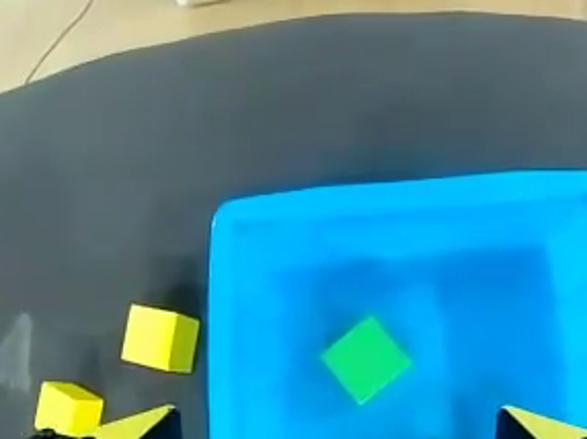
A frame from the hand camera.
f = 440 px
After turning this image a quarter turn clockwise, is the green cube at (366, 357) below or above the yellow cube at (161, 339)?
Below
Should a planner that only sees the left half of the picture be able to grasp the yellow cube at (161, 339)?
Yes
